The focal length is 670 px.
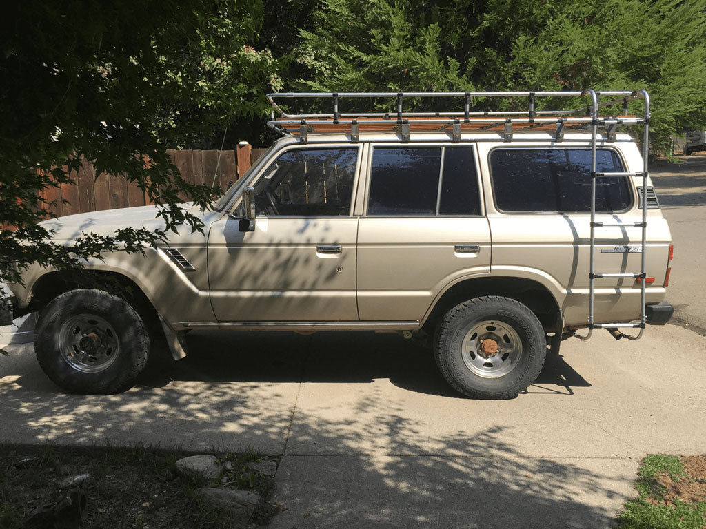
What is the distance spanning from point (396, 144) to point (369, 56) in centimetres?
434

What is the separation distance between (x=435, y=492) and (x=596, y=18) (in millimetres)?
8067

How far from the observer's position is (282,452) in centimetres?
452

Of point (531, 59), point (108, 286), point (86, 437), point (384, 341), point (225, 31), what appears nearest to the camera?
point (225, 31)

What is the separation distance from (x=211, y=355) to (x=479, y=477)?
3515mm

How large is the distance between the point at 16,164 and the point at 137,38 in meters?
0.56

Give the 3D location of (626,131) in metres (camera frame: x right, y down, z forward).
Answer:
(4.30, -2.10, 10.54)

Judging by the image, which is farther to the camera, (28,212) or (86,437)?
(86,437)

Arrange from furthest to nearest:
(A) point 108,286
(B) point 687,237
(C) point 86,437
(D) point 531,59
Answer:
(B) point 687,237 → (D) point 531,59 → (C) point 86,437 → (A) point 108,286

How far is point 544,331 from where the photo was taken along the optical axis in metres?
5.55

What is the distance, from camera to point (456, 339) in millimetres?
5461

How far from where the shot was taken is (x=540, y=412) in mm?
5305

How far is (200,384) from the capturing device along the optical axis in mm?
5945

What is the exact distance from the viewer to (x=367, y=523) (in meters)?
3.67

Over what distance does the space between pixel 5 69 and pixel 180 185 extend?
0.73 m

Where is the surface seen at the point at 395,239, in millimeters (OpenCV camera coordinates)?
(340, -202, 5383)

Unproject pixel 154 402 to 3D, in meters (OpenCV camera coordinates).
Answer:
(-1.62, 1.13, 5.48)

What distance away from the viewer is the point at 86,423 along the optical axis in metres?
4.96

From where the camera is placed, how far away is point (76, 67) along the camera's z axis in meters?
2.01

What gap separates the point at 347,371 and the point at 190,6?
15.0 feet

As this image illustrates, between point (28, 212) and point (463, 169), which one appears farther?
point (463, 169)

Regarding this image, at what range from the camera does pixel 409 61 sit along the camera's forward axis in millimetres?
9281

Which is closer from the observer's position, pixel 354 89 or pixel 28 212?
pixel 28 212
